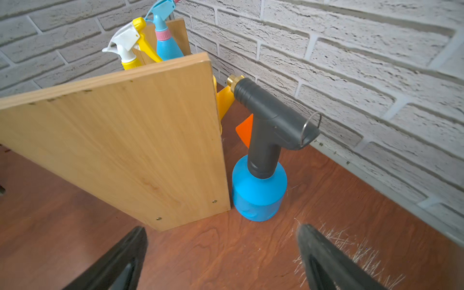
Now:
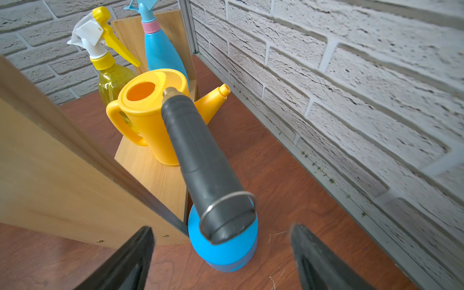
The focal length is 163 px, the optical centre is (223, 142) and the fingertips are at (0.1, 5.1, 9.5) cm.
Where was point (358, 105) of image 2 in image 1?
[336, 80]
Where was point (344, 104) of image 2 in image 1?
[326, 82]
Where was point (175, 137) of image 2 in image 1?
[254, 104]
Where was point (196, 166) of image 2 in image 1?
[276, 114]
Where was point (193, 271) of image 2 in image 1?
[235, 229]
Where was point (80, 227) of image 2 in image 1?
[157, 199]
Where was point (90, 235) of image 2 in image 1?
[155, 210]
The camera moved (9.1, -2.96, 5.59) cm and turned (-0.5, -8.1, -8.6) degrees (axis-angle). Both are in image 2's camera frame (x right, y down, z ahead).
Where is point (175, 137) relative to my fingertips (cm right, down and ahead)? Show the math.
Same point in image 1: (254, 104)
Lens distortion: small
Without the rotation = (254, 104) rotated by (0.5, 8.1, 8.6) degrees = (284, 108)
Shift in x = 284 - 175 = 109 px
Pixels from centre = 284 - 223 = 61 px
Depth = (focal length * move right - pixels from centre * move ahead) / shift = (163 * 9.1 - 61 * 5.59) / 109 = (1483.3 - 340.99) / 109 = 1142.31 / 109 = 10.5 cm
Right of the camera = (x - centre x) * depth / focal length = (175 - 223) * 10.5 / 163 = -3.1 cm
Down from the camera = (y - centre y) * depth / focal length = (137 - 142) * 10.5 / 163 = -0.3 cm
From the fingertips = (right, down, depth) - fingertips = (-3.1, -0.3, 10.5) - (0.1, 5.1, 9.5) = (-3.2, -5.4, 1.0) cm
Is that point where the fingertips would close? no
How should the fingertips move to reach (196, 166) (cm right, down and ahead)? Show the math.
Same point in image 1: (276, 114)
Lens distortion: small
Without the rotation = (276, 114) rotated by (0.5, 8.1, 8.6) degrees = (307, 121)
Shift in x = 307 - 196 = 111 px
Pixels from centre = 307 - 223 = 84 px
Depth = (focal length * move right - pixels from centre * move ahead) / shift = (163 * 9.1 - 84 * 5.59) / 111 = (1483.3 - 469.56) / 111 = 1013.74 / 111 = 9.1 cm
Right of the camera = (x - centre x) * depth / focal length = (196 - 223) * 9.1 / 163 = -1.5 cm
Down from the camera = (y - centre y) * depth / focal length = (166 - 142) * 9.1 / 163 = 1.3 cm
From the fingertips = (right, down, depth) - fingertips = (-1.5, 1.3, 9.1) - (0.1, 5.1, 9.5) = (-1.6, -3.8, -0.4) cm
Is that point where the fingertips would close? no
